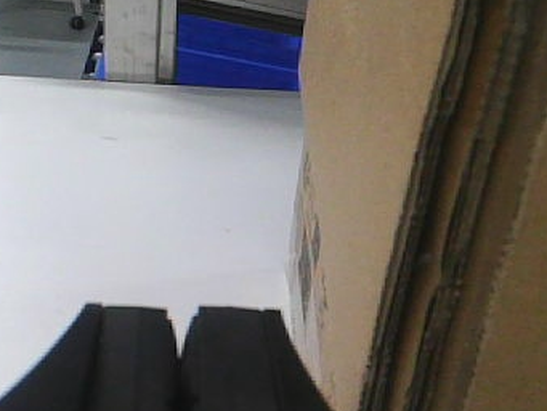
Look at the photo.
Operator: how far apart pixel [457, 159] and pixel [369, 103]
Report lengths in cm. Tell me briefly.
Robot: approx 5.8 cm
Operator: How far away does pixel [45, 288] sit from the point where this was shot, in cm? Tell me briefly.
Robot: It's about 40.5 cm away.
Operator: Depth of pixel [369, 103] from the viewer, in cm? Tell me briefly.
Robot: That's 19.3 cm.
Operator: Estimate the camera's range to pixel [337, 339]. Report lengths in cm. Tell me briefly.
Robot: I'd say 20.9 cm.
